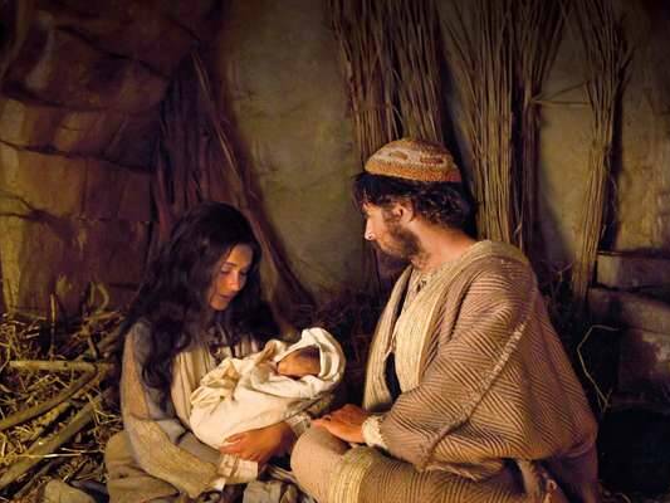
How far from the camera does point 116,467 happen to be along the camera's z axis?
2672 millimetres

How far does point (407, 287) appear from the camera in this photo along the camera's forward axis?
2664mm

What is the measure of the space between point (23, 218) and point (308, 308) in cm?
145

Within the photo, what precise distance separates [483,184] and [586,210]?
470 millimetres

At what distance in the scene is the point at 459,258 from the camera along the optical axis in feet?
7.87

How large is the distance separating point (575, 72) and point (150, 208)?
2.22 metres

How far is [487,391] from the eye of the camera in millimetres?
2105

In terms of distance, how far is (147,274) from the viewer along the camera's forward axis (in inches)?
111

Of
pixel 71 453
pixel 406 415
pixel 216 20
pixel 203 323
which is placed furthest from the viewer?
pixel 216 20

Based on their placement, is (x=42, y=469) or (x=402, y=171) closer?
(x=402, y=171)

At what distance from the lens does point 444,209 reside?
2.43 meters

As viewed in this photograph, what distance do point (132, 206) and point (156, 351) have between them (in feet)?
5.09

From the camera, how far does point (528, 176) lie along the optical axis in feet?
11.8

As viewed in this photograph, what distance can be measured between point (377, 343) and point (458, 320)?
0.44 meters

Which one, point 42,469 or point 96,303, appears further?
point 96,303

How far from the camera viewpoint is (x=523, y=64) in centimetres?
349

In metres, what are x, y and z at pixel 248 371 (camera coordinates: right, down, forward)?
(-0.27, 0.38, 2.43)

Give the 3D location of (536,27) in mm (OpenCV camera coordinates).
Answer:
(886, -989, 3460)

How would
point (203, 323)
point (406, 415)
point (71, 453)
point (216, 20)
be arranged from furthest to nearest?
1. point (216, 20)
2. point (71, 453)
3. point (203, 323)
4. point (406, 415)

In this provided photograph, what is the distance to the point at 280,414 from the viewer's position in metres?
2.41

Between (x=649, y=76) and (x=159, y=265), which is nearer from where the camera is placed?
(x=159, y=265)

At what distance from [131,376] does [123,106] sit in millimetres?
1597

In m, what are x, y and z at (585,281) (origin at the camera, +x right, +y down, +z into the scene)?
(1.10, 0.13, 3.47)
